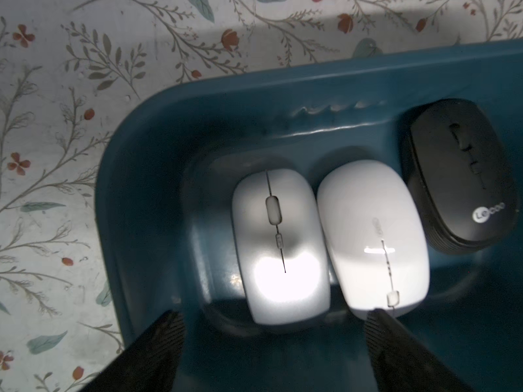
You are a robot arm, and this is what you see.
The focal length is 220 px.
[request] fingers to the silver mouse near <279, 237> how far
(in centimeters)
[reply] ~4.7 cm
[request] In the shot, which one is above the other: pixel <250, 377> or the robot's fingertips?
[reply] the robot's fingertips
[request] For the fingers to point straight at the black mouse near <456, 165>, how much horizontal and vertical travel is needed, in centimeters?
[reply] right 11.3 cm, up 4.3 cm
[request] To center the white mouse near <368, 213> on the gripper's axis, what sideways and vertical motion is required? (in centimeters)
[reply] right 5.8 cm, up 2.1 cm
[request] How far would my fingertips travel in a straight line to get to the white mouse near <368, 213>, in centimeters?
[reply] ~7.9 cm
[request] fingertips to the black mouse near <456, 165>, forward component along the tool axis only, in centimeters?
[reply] ~6.5 cm
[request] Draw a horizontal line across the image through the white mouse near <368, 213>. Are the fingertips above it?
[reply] no
